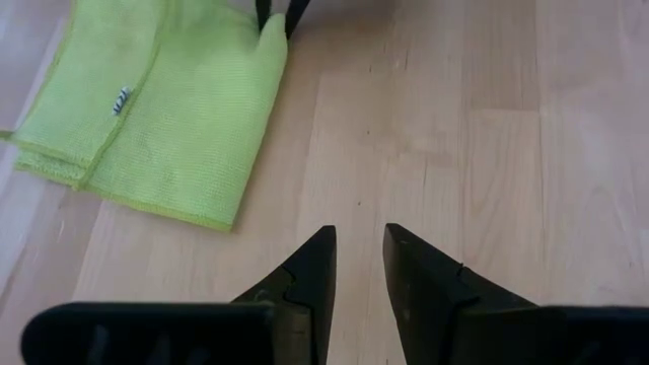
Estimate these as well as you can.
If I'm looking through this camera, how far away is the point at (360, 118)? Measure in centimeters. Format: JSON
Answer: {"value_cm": 21.9}
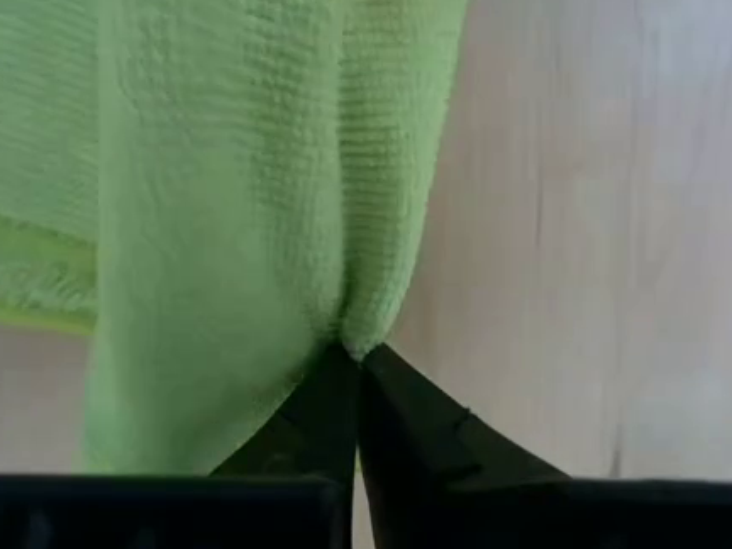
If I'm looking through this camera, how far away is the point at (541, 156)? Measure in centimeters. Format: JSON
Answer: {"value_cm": 12.8}
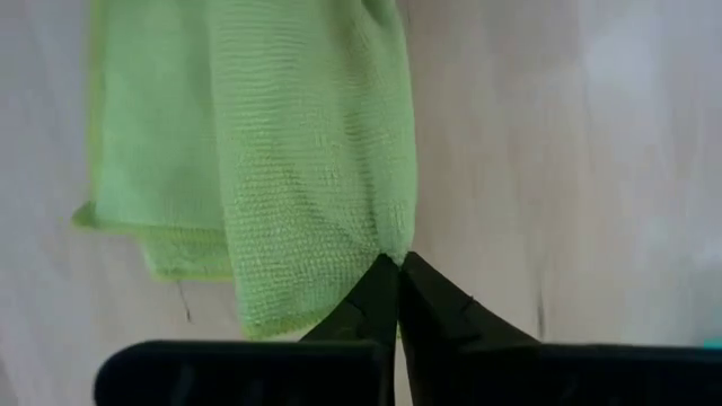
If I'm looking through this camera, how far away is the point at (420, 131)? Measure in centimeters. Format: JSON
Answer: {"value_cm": 16.6}
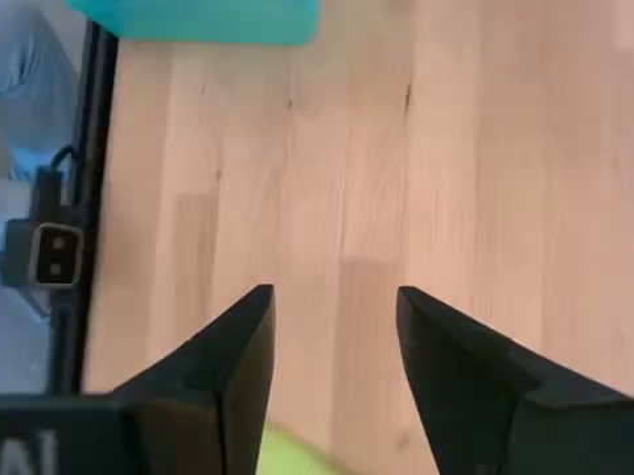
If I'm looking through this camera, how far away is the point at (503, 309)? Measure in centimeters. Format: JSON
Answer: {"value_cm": 30.3}
